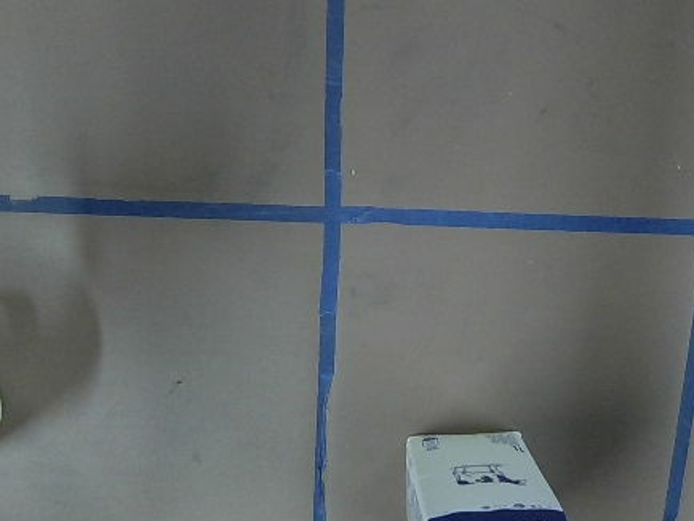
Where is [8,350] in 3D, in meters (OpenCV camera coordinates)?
(-0.209, 0.056, 0.470)

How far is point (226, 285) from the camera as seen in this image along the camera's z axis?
459mm

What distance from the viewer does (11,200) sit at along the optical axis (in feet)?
1.483

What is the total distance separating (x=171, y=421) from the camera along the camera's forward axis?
0.476 m

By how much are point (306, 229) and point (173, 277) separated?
0.086 metres

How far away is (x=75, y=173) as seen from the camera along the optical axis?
1.471 feet

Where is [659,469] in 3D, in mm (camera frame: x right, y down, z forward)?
(209, 140, 479)

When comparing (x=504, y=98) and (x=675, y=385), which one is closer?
(x=504, y=98)

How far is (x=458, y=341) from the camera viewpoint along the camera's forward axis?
1.522 feet

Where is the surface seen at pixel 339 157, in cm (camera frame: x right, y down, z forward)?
(-0.4, -6.1, 44.4)

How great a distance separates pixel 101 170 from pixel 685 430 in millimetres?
405

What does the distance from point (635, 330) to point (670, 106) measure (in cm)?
14.0

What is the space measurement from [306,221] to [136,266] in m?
0.107

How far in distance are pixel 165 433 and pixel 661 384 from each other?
322 millimetres

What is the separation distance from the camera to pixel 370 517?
487 millimetres

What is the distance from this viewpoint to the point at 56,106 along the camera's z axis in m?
0.441

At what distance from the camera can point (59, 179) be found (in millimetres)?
449

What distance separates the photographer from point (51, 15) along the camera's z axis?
432mm

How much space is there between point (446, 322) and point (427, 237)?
5.6 cm
